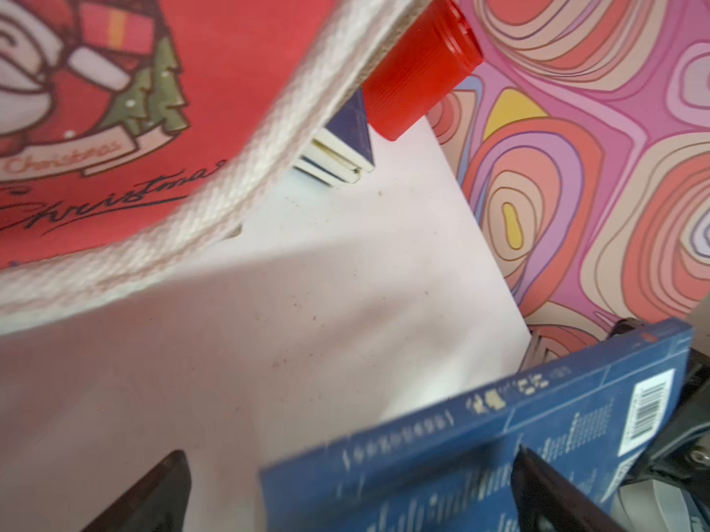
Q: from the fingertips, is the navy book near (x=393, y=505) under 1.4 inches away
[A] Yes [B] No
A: A
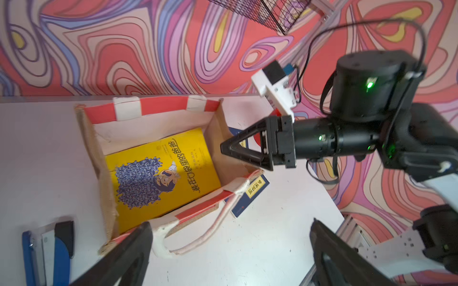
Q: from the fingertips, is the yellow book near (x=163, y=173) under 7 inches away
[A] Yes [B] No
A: B
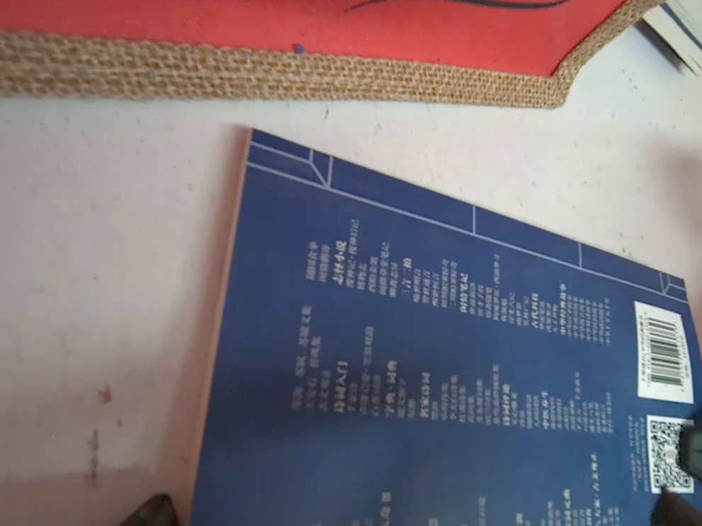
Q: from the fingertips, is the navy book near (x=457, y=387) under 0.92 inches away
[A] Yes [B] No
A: B
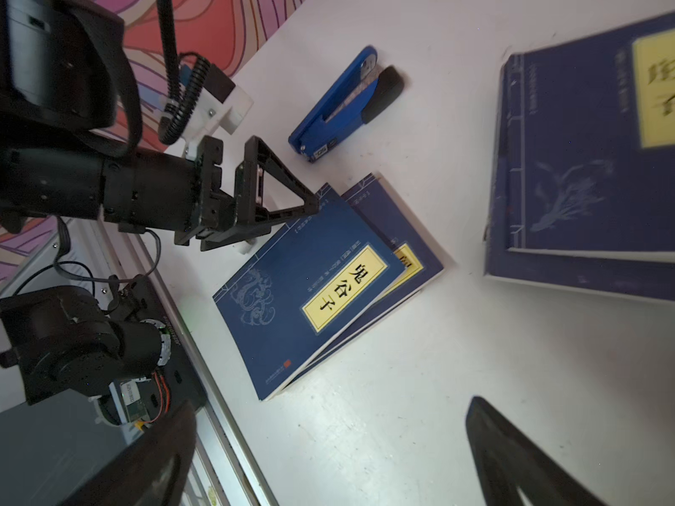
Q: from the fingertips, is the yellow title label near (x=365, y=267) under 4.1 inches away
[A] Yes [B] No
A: B
